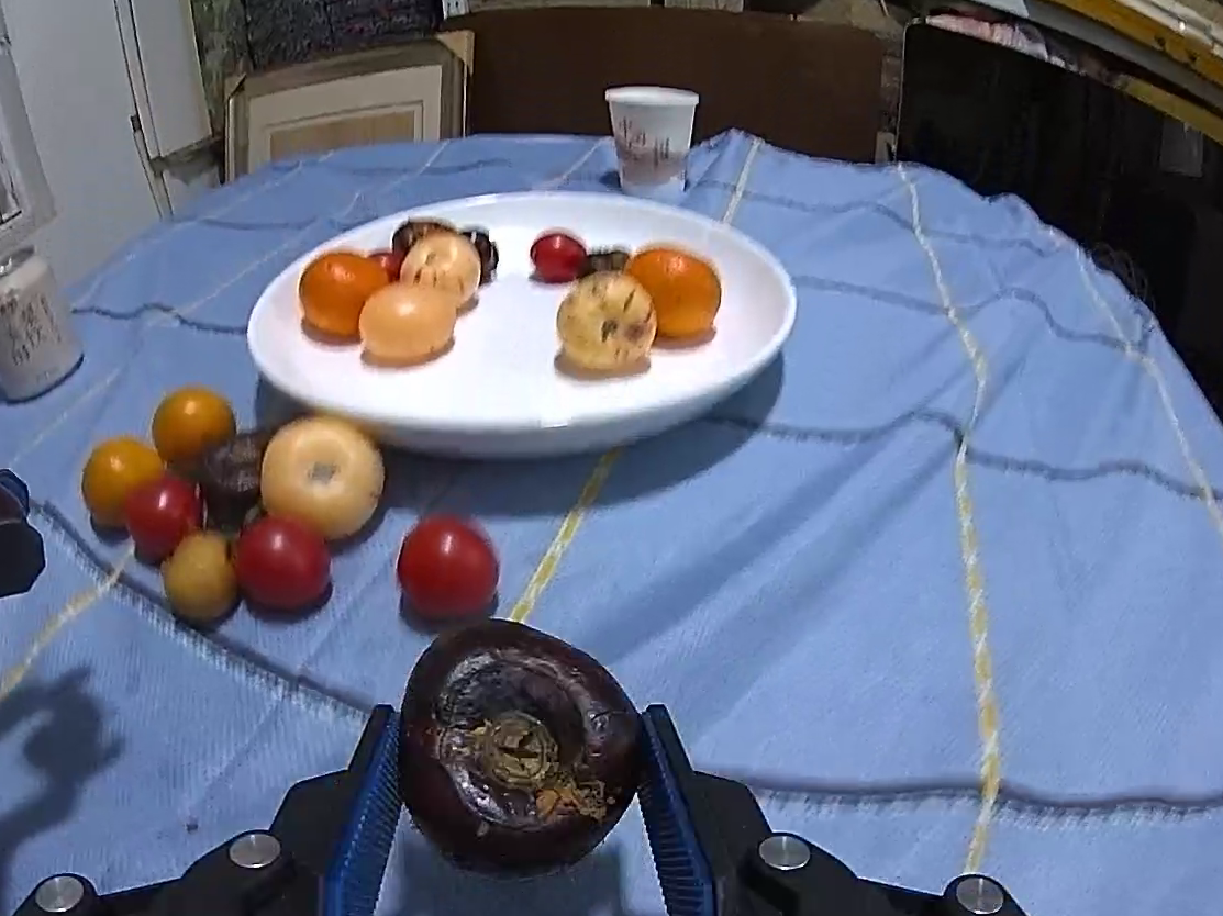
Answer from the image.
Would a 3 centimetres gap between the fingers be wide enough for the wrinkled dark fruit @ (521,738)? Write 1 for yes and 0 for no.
0
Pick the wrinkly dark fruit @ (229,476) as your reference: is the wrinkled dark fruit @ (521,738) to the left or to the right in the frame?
right
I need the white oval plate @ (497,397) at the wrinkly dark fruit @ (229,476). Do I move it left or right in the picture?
left
